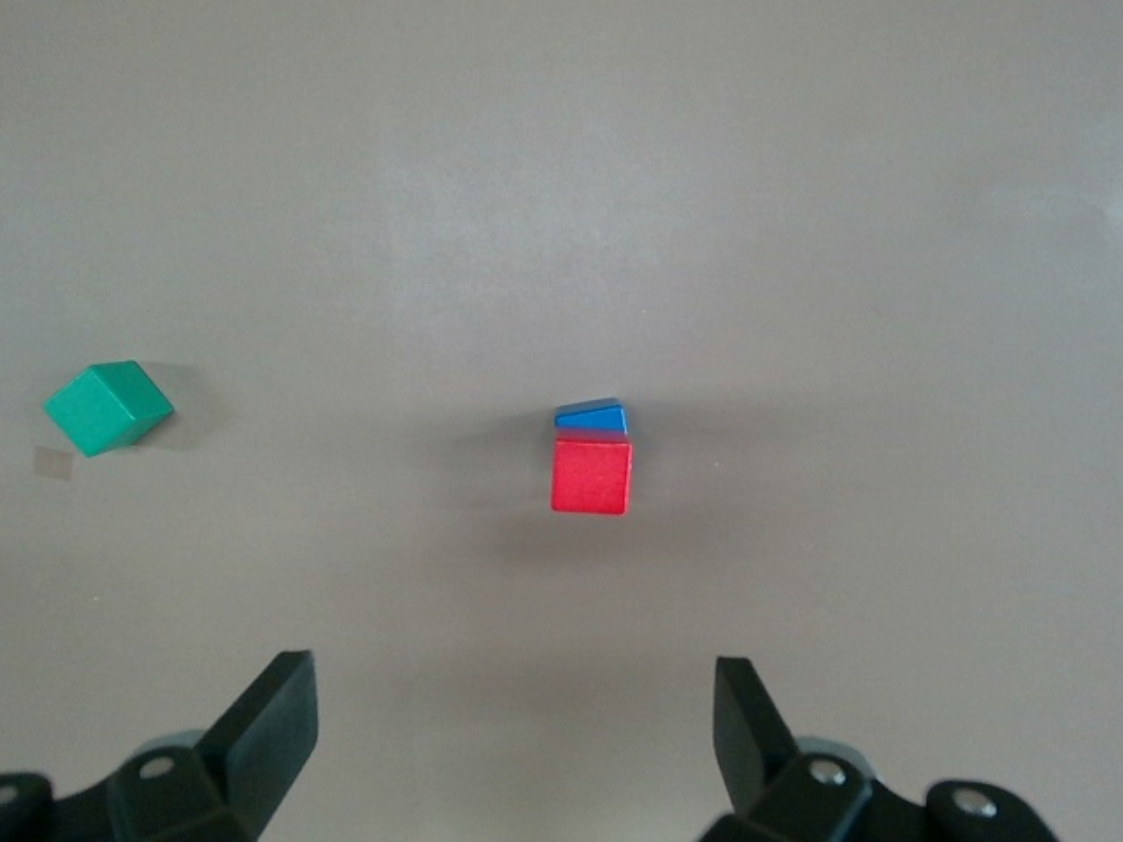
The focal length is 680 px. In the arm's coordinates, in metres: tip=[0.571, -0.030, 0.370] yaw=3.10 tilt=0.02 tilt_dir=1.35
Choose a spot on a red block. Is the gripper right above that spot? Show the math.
Red block: pixel (590, 456)
Spot straight below the gripper: (549, 434)
Offset right in the picture ≈ 0.028 m
Offset up in the picture ≈ 0.000 m
Picture right, in the arm's axes = (cos(yaw), sin(yaw)) = (cos(3.10), sin(3.10)) = (-0.999, 0.042)
Picture up, in the arm's axes = (-sin(yaw), cos(yaw)) = (-0.042, -0.999)
Move = offset right × picture right + offset up × picture up = 0.028 × (-0.999, 0.042) + 0.000 × (-0.042, -0.999) = (-0.028, 0.001) m
Target = tip + move = (0.571, -0.030) + (-0.028, 0.001) = (0.543, -0.029) m
Length of the move = √((-0.028)² + 0.001²) = 0.028 m
Lined up (within 0.02 m)? 0.028 ≥ 0.02, so no
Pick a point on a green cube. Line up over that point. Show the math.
Green cube: pixel (111, 404)
Spot straight below the gripper: (549, 434)
Offset right in the picture ≈ -0.310 m
Offset up in the picture ≈ 0.033 m
Picture right, in the arm's axes = (cos(yaw), sin(yaw)) = (cos(3.10), sin(3.10)) = (-0.999, 0.042)
Picture up, in the arm's axes = (-sin(yaw), cos(yaw)) = (-0.042, -0.999)
Move = offset right × picture right + offset up × picture up = -0.310 × (-0.999, 0.042) + 0.033 × (-0.042, -0.999) = (0.308, -0.046) m
Target = tip + move = (0.571, -0.030) + (0.308, -0.046) = (0.879, -0.076) m
Length of the move = √(0.308² + (-0.046)²) = 0.311 m
Already lined up (within 0.02 m)? 0.311 ≥ 0.02, so no
